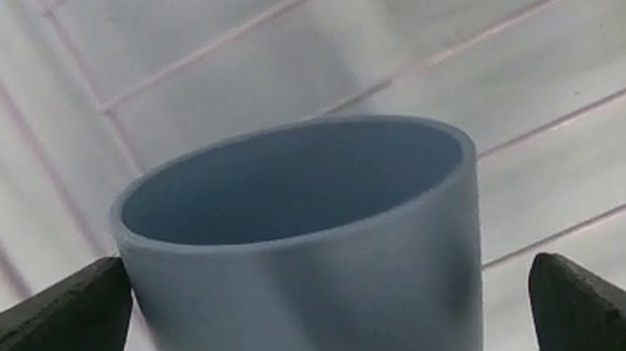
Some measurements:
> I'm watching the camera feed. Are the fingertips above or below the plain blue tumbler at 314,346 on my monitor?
above
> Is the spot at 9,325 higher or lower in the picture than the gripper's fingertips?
lower
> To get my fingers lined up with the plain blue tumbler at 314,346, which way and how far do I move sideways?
left by 2 mm
